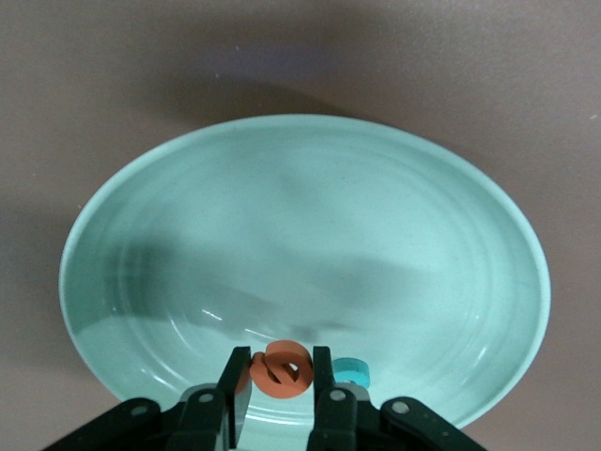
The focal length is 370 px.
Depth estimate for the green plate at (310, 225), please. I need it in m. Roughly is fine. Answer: About 0.15 m.
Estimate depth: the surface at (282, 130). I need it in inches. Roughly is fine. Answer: Roughly 5 in.
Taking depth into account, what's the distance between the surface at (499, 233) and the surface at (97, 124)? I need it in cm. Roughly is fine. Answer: I get 15 cm.
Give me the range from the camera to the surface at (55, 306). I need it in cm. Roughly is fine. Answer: Estimated at 18 cm.
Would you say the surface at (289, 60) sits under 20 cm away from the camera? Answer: Yes
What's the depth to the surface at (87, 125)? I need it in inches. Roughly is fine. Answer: It's roughly 5 in from the lens.
